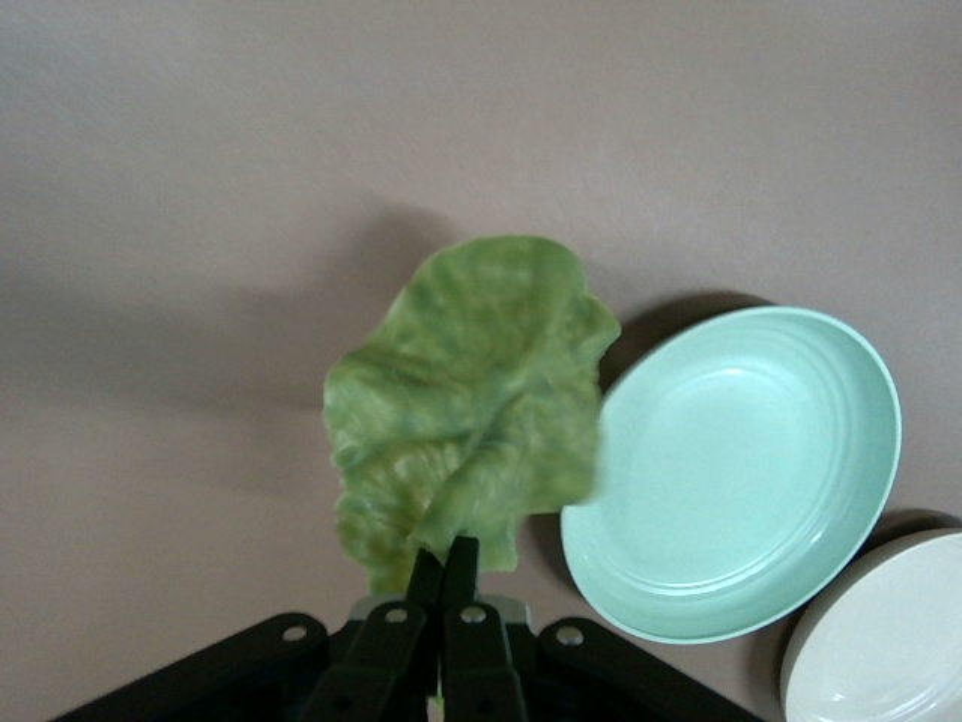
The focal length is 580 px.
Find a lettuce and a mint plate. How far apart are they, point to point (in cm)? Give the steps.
Lettuce: pixel (468, 408), depth ~ 15.9 cm
Mint plate: pixel (737, 468), depth ~ 31.3 cm
Gap in the image plane ~ 14.7 cm
Depth gap = 31.3 - 15.9 = 15.4 cm
Straight-line distance = sqrt(gap in the image plane**2 + depth gap**2) = sqrt(14.7**2 + 15.4**2) = 21.3 cm
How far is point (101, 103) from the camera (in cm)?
20.4
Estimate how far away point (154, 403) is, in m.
0.24
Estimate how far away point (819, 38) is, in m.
0.26
